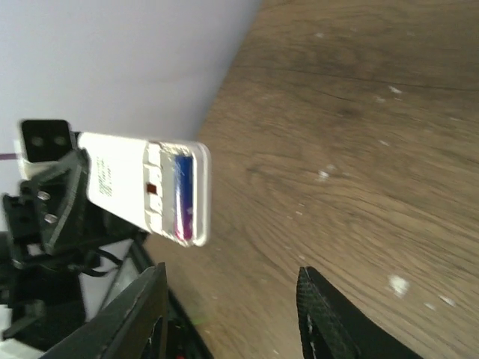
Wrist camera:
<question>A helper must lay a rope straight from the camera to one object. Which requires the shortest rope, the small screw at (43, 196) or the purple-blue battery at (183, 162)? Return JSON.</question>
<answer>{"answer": "the purple-blue battery"}</answer>
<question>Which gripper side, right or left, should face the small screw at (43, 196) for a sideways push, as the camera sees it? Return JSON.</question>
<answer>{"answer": "left"}</answer>
